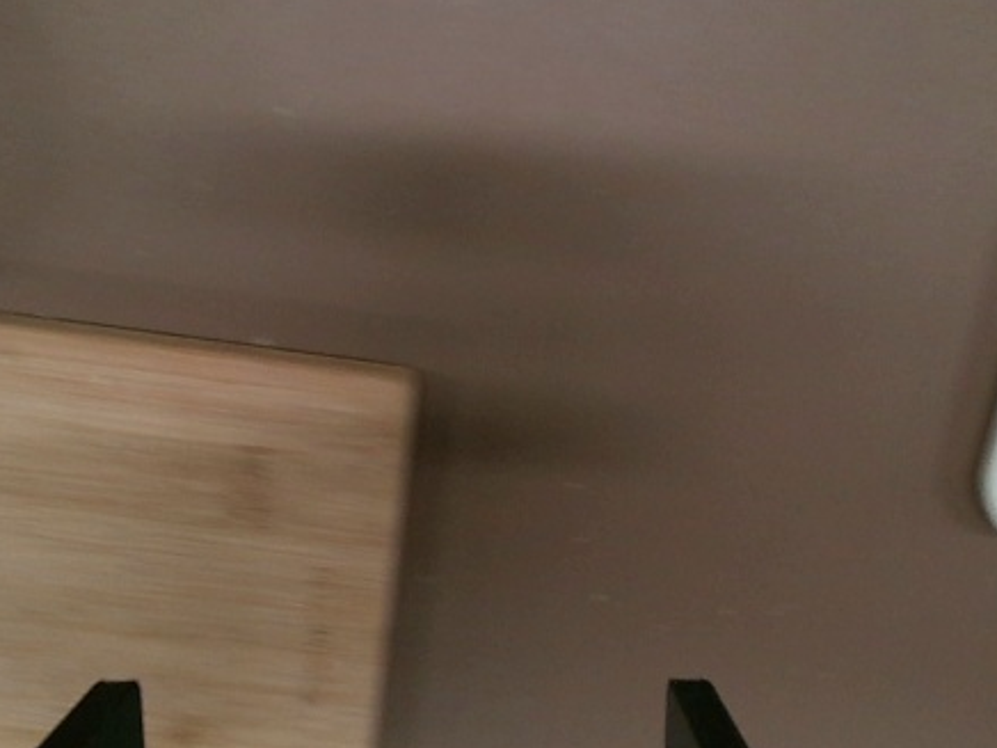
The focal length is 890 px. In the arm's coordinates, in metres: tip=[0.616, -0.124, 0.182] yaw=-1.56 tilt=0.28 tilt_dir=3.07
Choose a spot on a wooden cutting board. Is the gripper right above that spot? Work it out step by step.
Wooden cutting board: pixel (60, 508)
Where the gripper would land: (445, 349)
Offset right in the image ≈ -0.153 m
Offset up in the image ≈ -0.057 m
Image right, in the arm's axes = (cos(yaw), sin(yaw)) = (cos(-1.56), sin(-1.56)) = (0.011, -1.000)
Image up, in the arm's axes = (-sin(yaw), cos(yaw)) = (1.000, 0.011)
Move = offset right * image right + offset up * image up = -0.153 * (0.011, -1.000) + (-0.057) * (1.000, 0.011) = (-0.059, 0.152) m
New position = tip + move = (0.616, -0.124) + (-0.059, 0.152) = (0.557, 0.028) m
Distance to move = sqrt((-0.059)^2 + 0.152^2) = 0.163 m
Lined up (within 0.02 m)? 0.163 >= 0.02, so no
